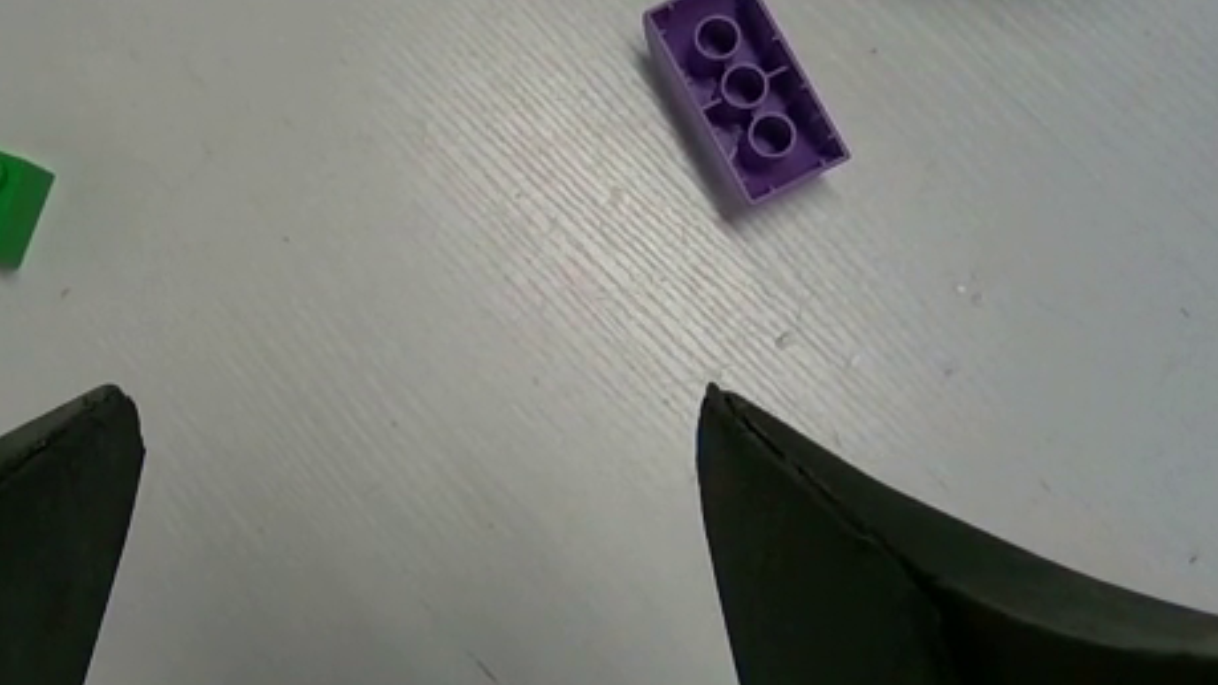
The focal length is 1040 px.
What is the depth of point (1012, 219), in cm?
30.2
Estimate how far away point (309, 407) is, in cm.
31.3
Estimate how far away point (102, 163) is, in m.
0.328
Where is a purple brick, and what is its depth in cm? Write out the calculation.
Pixel: (739, 86)
Edges: (687, 121), (794, 58)
Span in the image = sqrt((794 - 687)^2 + (121 - 58)^2) = 124 px
True span ≈ 3.5 cm
Distance = focal length * true span / span in the image = 1040 * 3.5 / 124 = 29.4 cm
